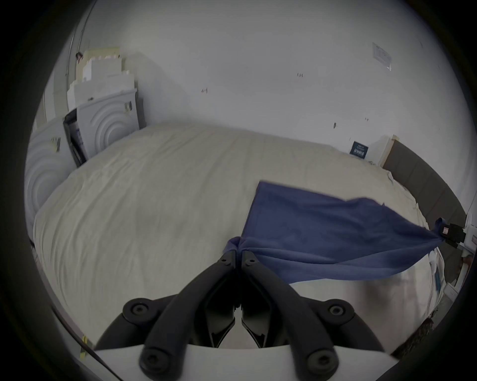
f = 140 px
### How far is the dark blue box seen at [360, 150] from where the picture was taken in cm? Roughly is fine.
Close to 86 cm.

